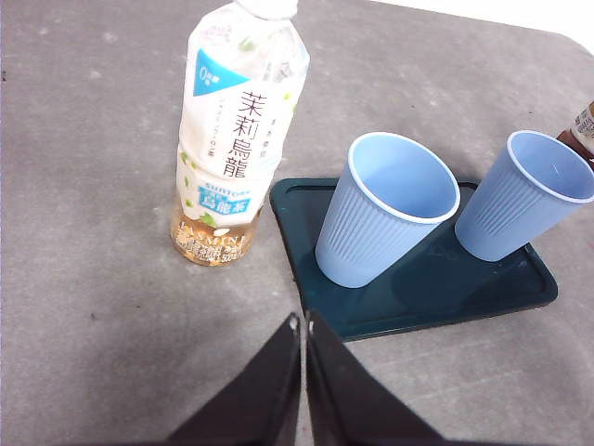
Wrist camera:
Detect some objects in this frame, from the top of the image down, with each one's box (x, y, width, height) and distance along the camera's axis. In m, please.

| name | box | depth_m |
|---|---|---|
| plastic tea bottle | [171, 0, 138, 266] | 0.211 |
| light blue cup | [455, 131, 139, 130] | 0.339 |
| light blue cup | [316, 132, 143, 156] | 0.342 |
| dark green tray | [270, 178, 288, 162] | 0.383 |

